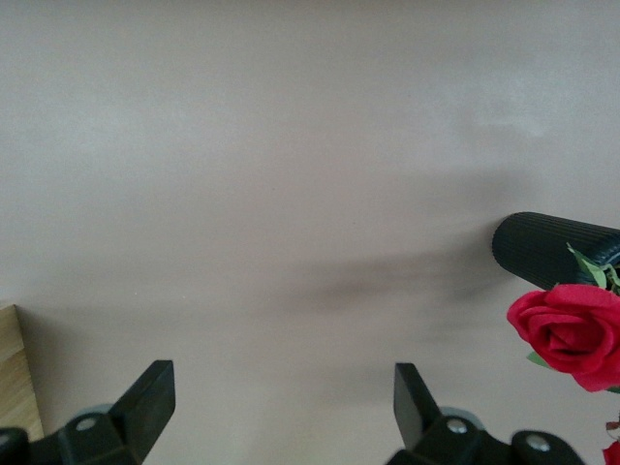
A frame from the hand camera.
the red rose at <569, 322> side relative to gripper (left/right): right
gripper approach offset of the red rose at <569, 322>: 6.1 cm
